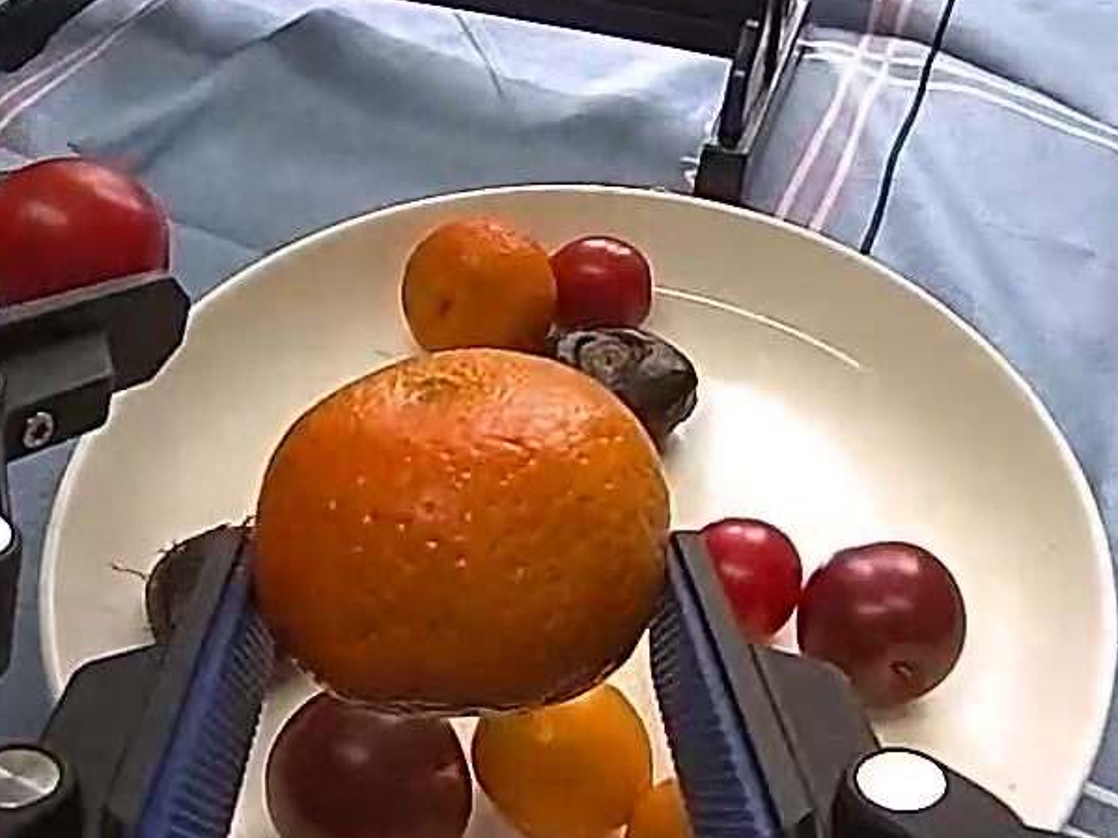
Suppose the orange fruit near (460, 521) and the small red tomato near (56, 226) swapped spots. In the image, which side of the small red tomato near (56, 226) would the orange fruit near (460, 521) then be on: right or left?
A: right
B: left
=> B
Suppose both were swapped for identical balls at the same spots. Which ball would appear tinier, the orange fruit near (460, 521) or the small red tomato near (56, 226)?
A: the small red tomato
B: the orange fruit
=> A
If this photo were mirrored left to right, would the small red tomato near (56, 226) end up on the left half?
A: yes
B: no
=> B
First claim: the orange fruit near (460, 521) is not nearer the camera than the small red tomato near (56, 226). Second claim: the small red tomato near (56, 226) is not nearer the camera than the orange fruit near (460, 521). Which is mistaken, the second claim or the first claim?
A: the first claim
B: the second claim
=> A
